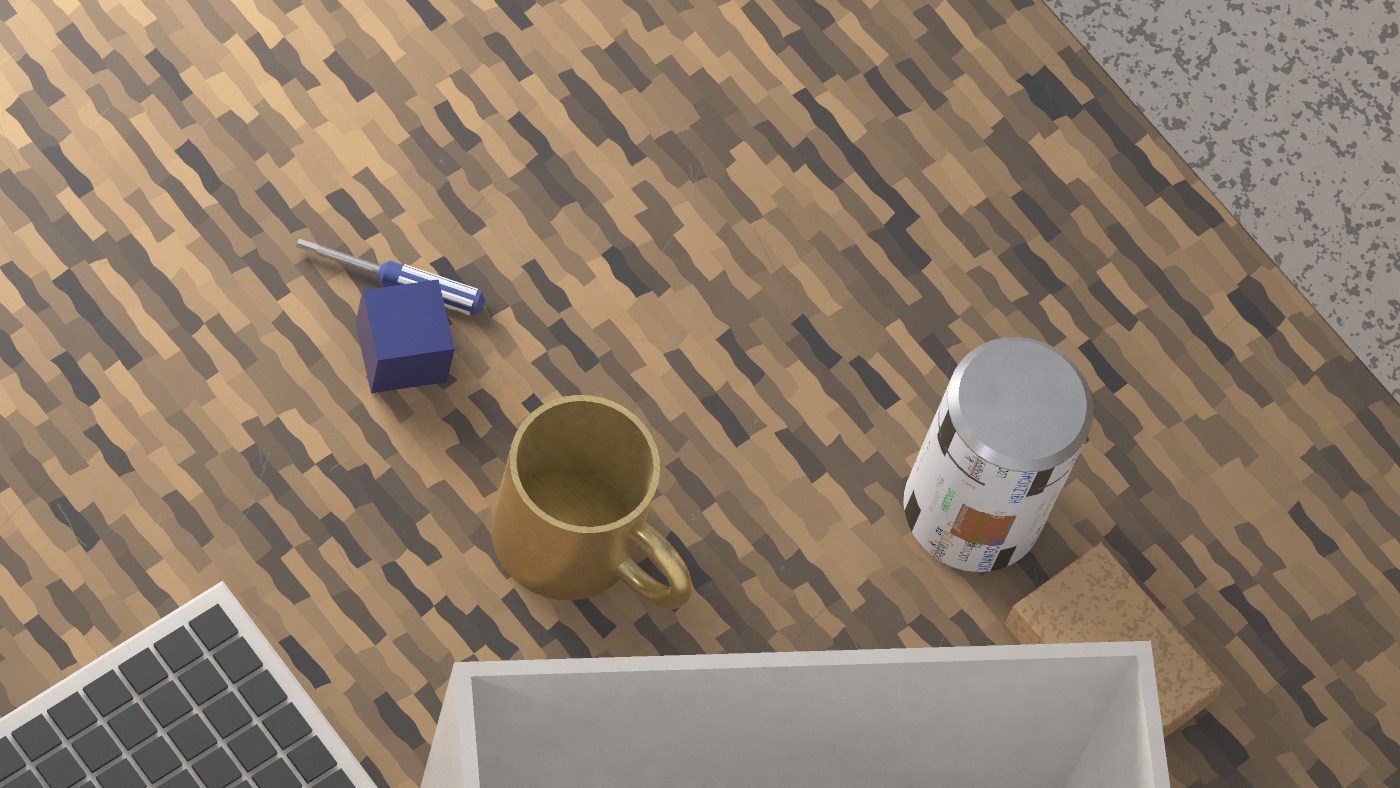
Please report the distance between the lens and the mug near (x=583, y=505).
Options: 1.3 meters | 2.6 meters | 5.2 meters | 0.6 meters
2.6 meters
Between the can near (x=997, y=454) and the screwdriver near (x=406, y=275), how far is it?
0.3 meters
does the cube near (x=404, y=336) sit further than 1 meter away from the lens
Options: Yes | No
Yes
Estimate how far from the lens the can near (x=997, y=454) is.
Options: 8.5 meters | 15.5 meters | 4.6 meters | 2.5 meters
2.5 meters
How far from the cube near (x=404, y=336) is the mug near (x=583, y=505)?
0.1 meters
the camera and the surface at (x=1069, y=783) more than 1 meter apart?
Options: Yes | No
Yes
